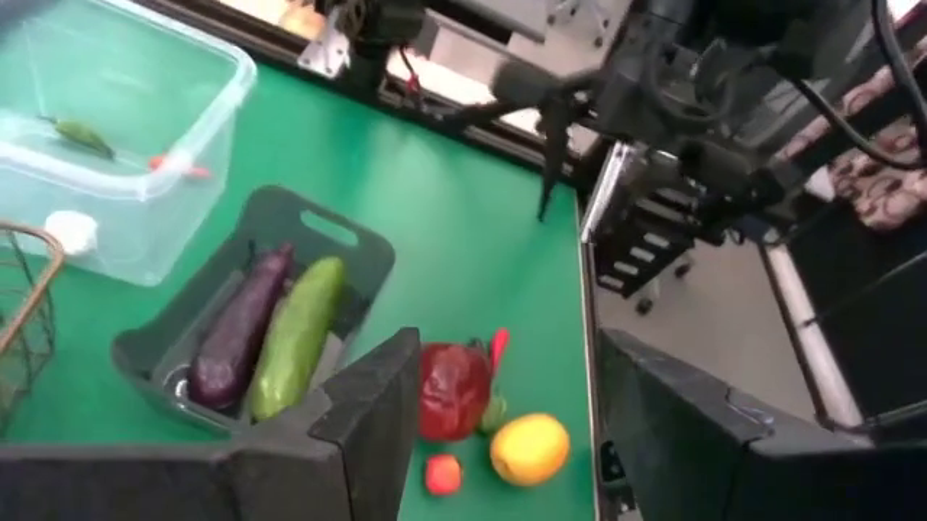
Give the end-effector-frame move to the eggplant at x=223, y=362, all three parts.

19.4cm to the left, 13.3cm down and 20.7cm forward

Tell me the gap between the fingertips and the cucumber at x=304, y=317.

around 31.9cm

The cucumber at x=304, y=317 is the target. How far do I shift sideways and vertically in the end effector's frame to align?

14.7cm to the left and 12.0cm down

